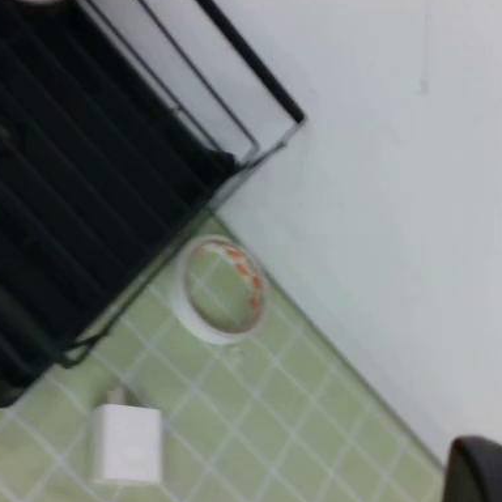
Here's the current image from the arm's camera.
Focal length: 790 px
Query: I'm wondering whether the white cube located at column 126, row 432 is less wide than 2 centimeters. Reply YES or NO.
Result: NO
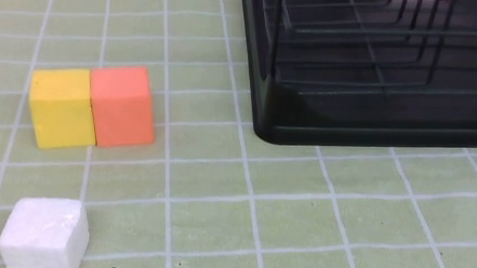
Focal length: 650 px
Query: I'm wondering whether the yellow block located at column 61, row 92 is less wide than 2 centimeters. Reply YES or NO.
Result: NO
